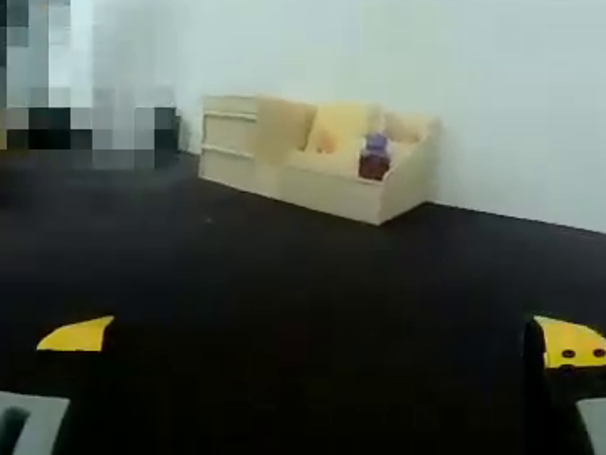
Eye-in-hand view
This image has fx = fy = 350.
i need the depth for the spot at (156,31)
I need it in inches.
About 39 inches.
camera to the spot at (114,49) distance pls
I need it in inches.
About 47 inches.
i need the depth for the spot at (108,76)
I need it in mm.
About 1251 millimetres.
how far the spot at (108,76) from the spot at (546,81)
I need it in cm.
About 153 centimetres.
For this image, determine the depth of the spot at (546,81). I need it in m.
About 0.42 metres.
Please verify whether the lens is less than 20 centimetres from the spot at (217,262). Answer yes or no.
No.
